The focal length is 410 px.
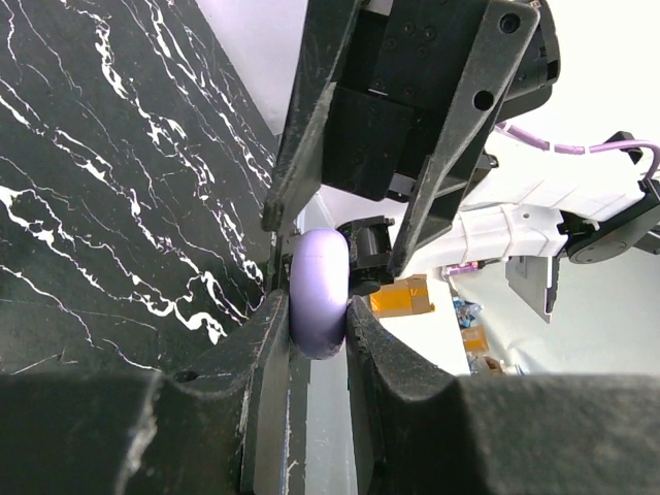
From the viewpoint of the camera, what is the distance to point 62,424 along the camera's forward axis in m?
0.031

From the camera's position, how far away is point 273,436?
0.100 metres

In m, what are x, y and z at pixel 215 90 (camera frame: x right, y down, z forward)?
(-0.130, -0.193, 0.485)

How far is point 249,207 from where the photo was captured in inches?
19.35

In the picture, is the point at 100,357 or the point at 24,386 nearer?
the point at 24,386

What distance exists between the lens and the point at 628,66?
0.581 m

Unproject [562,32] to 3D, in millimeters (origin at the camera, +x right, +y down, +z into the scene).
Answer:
(322, -293, 537)

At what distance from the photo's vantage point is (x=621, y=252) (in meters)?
0.448

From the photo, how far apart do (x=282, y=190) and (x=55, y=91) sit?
214 mm

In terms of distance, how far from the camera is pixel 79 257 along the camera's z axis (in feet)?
0.808

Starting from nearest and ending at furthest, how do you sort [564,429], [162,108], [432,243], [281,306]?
1. [564,429]
2. [281,306]
3. [162,108]
4. [432,243]

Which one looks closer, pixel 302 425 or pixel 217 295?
pixel 217 295

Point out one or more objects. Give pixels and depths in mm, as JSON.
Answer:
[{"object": "pale purple charging case", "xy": [317, 294], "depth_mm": 131}]

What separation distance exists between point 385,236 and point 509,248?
0.467 ft

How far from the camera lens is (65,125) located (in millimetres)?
260

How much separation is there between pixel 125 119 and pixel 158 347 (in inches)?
7.07

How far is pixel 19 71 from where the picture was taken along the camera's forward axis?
0.239 metres

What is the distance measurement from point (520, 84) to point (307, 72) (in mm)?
150
